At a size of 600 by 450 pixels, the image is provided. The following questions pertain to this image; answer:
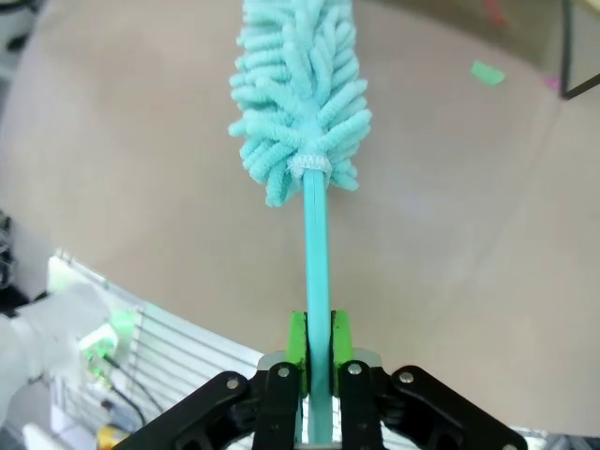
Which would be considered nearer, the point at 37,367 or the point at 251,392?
the point at 251,392

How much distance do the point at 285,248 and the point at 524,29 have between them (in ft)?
1.266

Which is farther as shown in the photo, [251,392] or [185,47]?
[185,47]

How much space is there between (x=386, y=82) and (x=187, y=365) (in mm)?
525

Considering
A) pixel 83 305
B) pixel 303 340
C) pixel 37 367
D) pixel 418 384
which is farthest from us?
pixel 83 305

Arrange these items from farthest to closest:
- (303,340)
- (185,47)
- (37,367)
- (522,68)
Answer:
(37,367), (185,47), (522,68), (303,340)

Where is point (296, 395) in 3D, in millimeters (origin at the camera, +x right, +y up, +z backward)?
(0, -49, -94)

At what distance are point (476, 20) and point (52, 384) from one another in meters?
1.052

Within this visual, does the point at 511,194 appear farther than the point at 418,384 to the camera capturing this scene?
Yes

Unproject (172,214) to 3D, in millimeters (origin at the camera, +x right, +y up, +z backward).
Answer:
(-143, 21, -367)

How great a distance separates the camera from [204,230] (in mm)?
363

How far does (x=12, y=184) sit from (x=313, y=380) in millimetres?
573

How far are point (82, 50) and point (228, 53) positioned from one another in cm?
24.6

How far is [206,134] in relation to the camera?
1.157ft

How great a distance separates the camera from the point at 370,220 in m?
0.335

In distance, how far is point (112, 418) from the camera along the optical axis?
567 millimetres

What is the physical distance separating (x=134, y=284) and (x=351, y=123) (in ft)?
1.161

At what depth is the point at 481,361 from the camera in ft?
1.082

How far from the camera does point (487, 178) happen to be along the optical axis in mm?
312

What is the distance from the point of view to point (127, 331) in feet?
1.762

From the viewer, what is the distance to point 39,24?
0.379m

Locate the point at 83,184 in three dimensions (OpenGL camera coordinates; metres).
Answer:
(-0.285, 0.064, -0.384)

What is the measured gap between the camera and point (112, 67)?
36.3 centimetres
